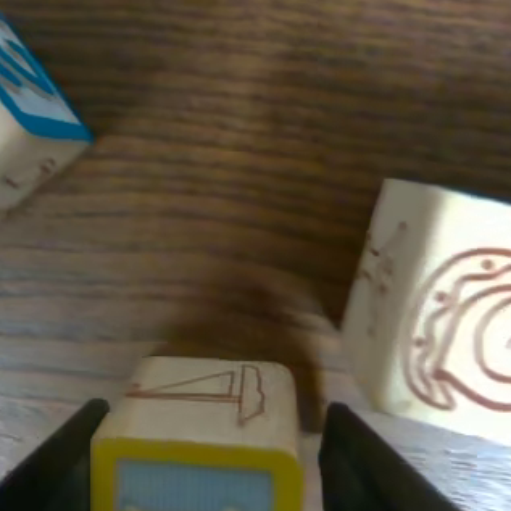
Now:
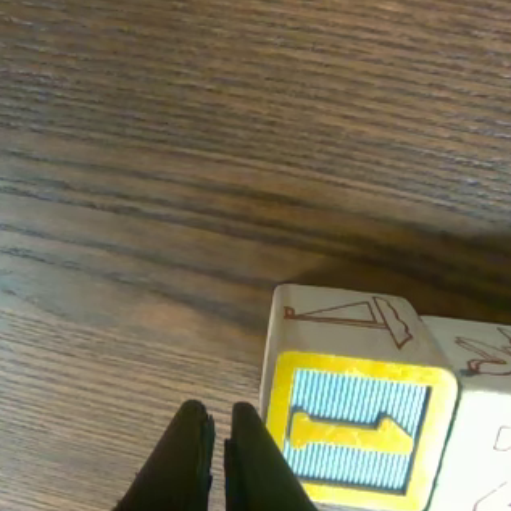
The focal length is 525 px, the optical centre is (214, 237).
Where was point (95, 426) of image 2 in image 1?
out of view
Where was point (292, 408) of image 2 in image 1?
moved
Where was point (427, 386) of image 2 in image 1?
moved
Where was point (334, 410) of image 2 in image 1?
moved
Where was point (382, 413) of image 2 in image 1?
moved
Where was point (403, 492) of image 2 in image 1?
out of view
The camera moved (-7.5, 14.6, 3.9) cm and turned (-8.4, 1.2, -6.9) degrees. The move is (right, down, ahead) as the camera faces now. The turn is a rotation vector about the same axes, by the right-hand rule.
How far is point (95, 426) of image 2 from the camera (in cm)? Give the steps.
Same point in image 1: out of view, so can't triangulate
Depth by eye ≈ 13.1 cm
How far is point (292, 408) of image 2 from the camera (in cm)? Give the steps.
Same point in image 1: it moved, so can't triangulate
Depth by eye ≈ 8.8 cm
